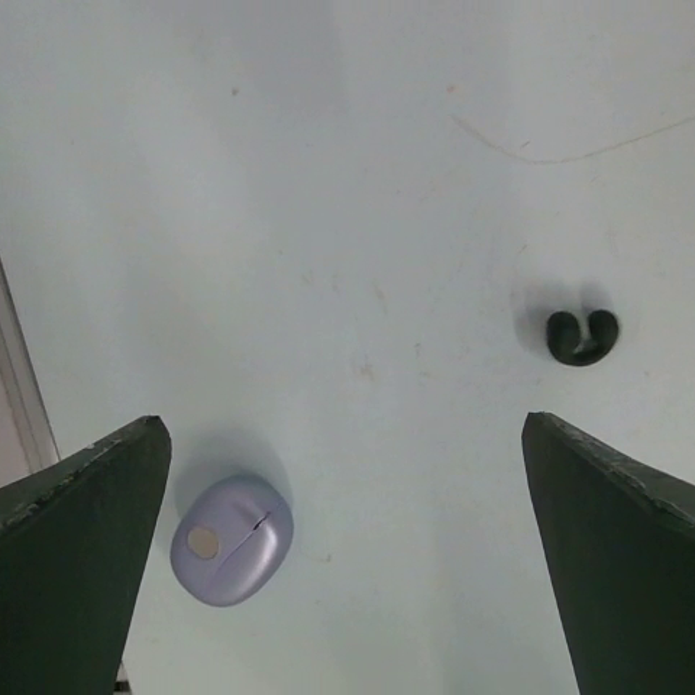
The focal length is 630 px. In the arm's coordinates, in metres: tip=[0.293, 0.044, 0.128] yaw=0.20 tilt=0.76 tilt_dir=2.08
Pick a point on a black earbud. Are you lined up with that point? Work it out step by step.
Black earbud: at (578, 351)
Going straight down, the gripper lands at: (424, 352)
Offset right in the picture ≈ 0.060 m
Offset up in the picture ≈ 0.004 m
Picture right, in the arm's axes = (cos(yaw), sin(yaw)) = (cos(0.20), sin(0.20)) = (0.980, 0.199)
Picture up, in the arm's axes = (-sin(yaw), cos(yaw)) = (-0.199, 0.980)
Move = offset right × picture right + offset up × picture up = 0.060 × (0.980, 0.199) + 0.004 × (-0.199, 0.980) = (0.058, 0.016) m
Target = tip + move = (0.293, 0.044) + (0.058, 0.016) = (0.351, 0.060) m
Distance to move = √(0.058² + 0.016²) = 0.060 m
Lined up (within 0.02 m)? 0.060 ≥ 0.02, so no
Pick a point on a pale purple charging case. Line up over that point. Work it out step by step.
Pale purple charging case: at (236, 524)
Going straight down, the gripper lands at: (424, 352)
Offset right in the picture ≈ -0.077 m
Offset up in the picture ≈ -0.075 m
Picture right, in the arm's axes = (cos(yaw), sin(yaw)) = (cos(0.20), sin(0.20)) = (0.980, 0.199)
Picture up, in the arm's axes = (-sin(yaw), cos(yaw)) = (-0.199, 0.980)
Move = offset right × picture right + offset up × picture up = -0.077 × (0.980, 0.199) + (-0.075) × (-0.199, 0.980) = (-0.061, -0.089) m
Target = tip + move = (0.293, 0.044) + (-0.061, -0.089) = (0.232, -0.045) m
Distance to move = √((-0.061)² + (-0.089)²) = 0.108 m
Lined up already (within 0.02 m)? 0.108 ≥ 0.02, so no
